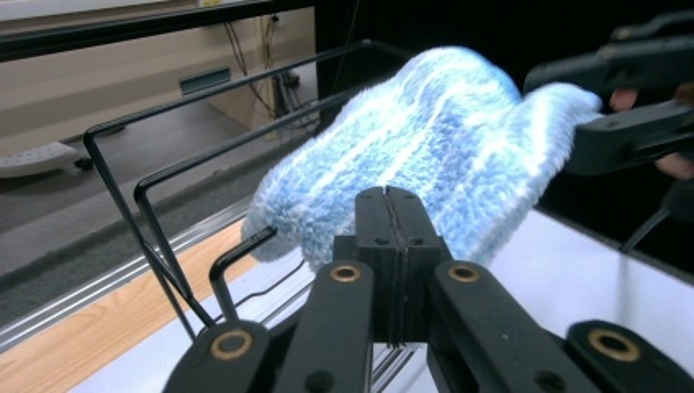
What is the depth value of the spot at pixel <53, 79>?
40.7 in
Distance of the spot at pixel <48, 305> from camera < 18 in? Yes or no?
No
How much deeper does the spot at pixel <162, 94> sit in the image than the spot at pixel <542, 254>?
32.1 in
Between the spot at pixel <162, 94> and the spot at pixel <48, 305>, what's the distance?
30.1 in
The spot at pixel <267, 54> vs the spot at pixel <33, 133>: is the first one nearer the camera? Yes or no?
No
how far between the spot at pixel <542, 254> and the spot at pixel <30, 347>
23.4 in
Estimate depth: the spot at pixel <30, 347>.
14.1 in
